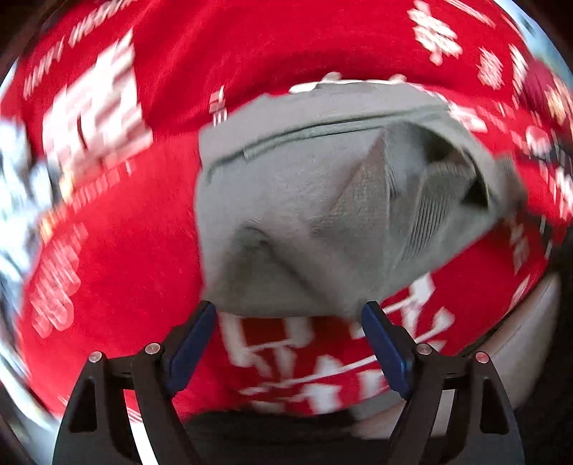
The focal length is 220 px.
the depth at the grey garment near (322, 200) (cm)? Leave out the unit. 21.3
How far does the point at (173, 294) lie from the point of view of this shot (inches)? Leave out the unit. 7.7
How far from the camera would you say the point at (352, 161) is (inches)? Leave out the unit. 9.1
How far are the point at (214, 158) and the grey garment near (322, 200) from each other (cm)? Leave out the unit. 16.2
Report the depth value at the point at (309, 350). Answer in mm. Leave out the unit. 161
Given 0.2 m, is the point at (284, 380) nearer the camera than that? yes
